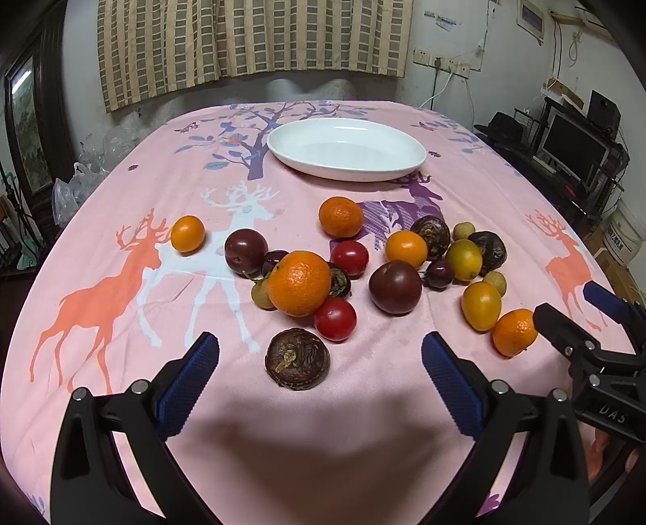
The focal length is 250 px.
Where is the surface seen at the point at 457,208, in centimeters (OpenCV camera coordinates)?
(18.8, -7.8, 29.6)

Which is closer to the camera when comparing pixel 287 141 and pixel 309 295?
pixel 309 295

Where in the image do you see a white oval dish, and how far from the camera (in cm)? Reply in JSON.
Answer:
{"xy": [346, 148], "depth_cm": 39.4}

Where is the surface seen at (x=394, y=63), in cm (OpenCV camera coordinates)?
(31.4, -85.0, 75.2)

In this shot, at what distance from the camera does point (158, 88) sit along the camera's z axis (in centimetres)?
73.0

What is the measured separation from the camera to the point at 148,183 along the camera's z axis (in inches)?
12.52

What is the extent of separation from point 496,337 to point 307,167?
27.6 cm

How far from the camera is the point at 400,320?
18.4 cm

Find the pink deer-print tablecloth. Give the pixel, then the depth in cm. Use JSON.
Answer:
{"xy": [121, 210], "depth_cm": 27.2}

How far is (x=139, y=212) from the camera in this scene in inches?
10.60

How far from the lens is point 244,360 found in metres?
0.161

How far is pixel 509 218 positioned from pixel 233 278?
14.89 inches

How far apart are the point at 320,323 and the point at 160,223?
9.10 inches

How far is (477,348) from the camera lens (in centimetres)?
16.6

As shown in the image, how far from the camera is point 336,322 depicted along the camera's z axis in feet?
0.538

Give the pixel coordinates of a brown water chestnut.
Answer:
[298, 358]

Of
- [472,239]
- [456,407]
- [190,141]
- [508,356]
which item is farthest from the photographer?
[190,141]

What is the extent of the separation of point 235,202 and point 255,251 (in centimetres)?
12.2

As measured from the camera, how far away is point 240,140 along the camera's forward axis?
42.6 cm

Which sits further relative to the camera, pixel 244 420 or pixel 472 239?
pixel 472 239
